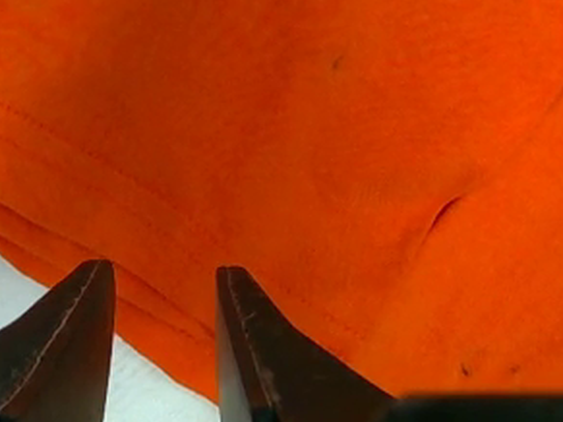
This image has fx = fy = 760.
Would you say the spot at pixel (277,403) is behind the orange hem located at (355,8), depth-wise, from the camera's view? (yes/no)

No

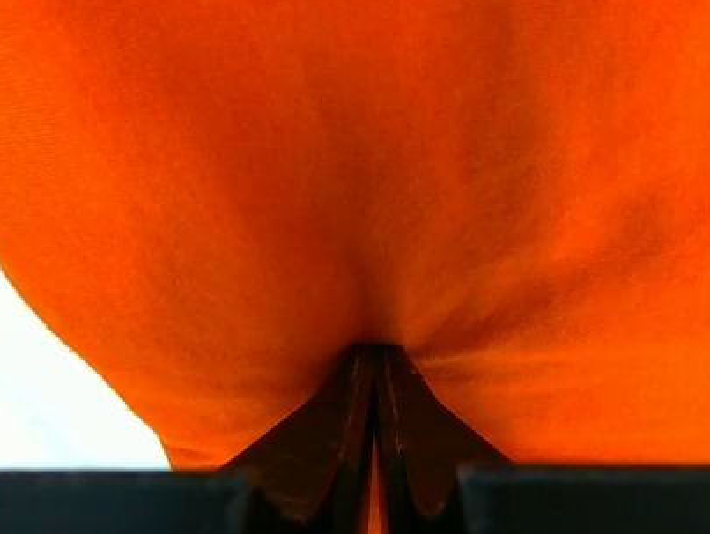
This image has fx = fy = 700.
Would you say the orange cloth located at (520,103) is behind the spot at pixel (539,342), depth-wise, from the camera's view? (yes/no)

No

